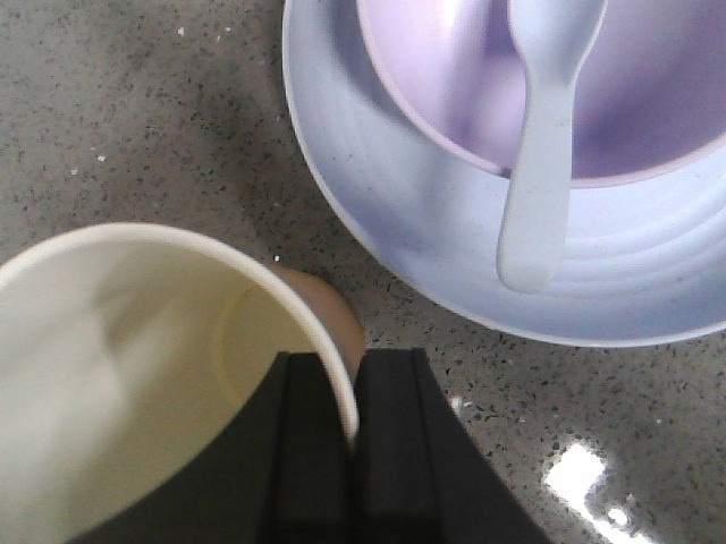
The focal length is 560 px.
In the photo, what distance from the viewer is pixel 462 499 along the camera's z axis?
0.07 meters

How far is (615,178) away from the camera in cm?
16.5

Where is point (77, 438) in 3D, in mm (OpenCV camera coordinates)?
(-68, 47, 142)

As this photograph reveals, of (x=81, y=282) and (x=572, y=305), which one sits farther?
(x=572, y=305)

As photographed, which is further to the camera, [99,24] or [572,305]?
[99,24]

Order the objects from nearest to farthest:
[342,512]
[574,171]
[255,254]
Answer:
1. [342,512]
2. [574,171]
3. [255,254]

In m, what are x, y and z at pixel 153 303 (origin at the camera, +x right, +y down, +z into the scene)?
(-0.054, 0.015, 0.156)

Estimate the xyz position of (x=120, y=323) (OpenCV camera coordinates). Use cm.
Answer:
(-6.1, 2.0, 15.2)

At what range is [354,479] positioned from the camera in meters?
0.08

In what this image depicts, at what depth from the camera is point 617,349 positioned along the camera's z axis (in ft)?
0.73

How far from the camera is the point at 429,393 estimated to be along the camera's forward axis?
9.9 centimetres

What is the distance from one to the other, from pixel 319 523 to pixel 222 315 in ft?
0.43

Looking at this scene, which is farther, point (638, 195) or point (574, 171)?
point (638, 195)

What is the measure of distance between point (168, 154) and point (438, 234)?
12.7 centimetres

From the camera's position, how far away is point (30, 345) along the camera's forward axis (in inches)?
5.03

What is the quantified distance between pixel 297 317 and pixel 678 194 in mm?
185

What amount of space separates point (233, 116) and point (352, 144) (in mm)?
63

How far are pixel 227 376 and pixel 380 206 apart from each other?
3.33 inches

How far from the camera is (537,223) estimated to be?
0.16 m

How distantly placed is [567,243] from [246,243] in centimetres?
13.2

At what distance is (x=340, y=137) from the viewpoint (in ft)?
0.72

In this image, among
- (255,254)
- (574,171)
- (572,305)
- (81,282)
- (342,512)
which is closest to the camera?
(342,512)

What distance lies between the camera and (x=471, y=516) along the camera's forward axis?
0.220ft
